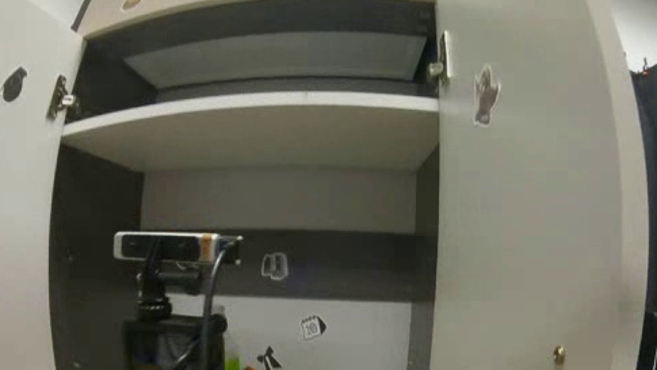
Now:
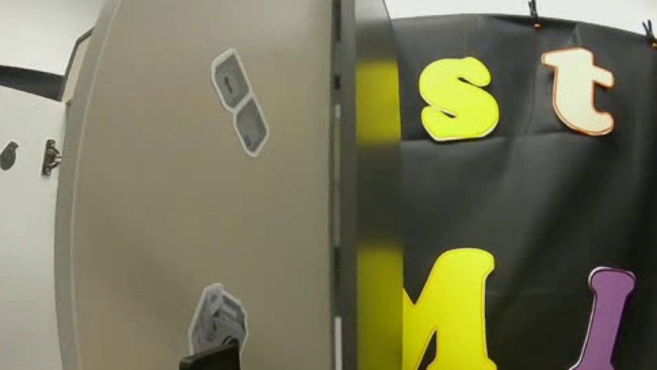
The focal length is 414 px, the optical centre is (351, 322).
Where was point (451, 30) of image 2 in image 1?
hidden
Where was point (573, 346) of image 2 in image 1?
hidden
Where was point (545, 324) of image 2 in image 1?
hidden
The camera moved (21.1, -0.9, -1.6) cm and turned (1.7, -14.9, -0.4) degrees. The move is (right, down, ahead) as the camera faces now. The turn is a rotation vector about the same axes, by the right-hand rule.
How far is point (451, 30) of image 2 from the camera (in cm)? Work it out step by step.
Match in image 1: hidden, so can't triangulate
Estimated depth ≈ 76.9 cm
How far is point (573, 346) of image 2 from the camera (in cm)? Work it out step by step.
Match in image 1: hidden, so can't triangulate
Estimated depth ≈ 81.7 cm
